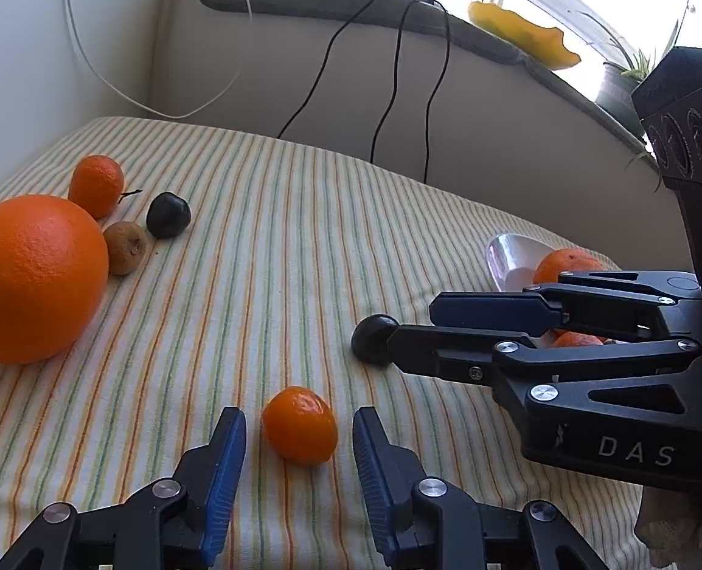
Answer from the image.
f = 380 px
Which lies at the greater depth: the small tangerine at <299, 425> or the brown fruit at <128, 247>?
brown fruit
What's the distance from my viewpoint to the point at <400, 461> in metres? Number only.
0.088
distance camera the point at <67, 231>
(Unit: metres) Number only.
0.103
